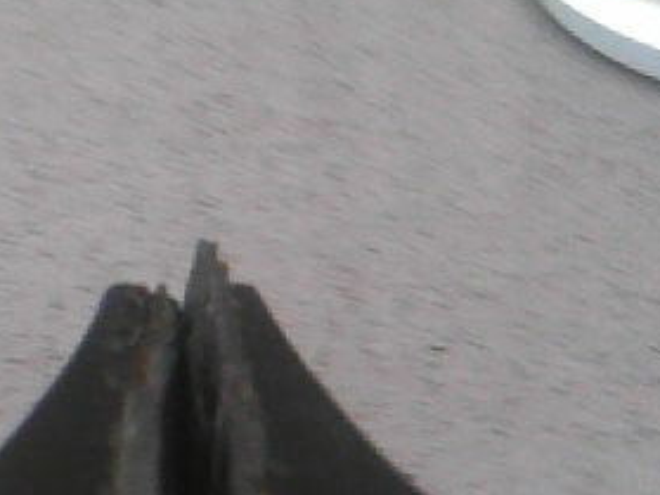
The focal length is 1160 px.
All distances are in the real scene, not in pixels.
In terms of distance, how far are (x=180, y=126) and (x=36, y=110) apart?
0.054 m

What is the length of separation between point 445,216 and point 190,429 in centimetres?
25.6

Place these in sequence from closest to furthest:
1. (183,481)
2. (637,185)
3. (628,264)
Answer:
(183,481) → (628,264) → (637,185)

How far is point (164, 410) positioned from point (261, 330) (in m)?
0.016

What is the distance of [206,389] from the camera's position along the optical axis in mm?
105

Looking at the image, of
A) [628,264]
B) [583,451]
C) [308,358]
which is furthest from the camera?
[628,264]

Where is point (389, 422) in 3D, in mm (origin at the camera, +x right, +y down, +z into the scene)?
(14, 43, 304)

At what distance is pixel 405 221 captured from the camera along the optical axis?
14.08 inches

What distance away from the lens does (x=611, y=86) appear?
0.404m

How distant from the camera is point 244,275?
1.120 feet

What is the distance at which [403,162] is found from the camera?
1.240ft

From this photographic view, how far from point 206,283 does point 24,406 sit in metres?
0.201

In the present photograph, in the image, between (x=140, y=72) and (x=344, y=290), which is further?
(x=140, y=72)

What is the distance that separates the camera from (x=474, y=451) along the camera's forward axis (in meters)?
0.298

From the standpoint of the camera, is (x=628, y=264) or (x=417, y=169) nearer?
(x=628, y=264)

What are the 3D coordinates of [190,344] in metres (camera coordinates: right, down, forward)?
(-0.014, 0.010, 0.119)

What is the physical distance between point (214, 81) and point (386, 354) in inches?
5.47

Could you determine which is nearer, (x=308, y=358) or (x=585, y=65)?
(x=308, y=358)

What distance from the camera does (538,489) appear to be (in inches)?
11.41

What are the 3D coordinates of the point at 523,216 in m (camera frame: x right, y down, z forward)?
(0.057, -0.010, 0.358)

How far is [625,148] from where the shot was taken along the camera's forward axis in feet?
1.247

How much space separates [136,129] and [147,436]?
314mm

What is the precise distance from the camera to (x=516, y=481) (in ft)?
0.956
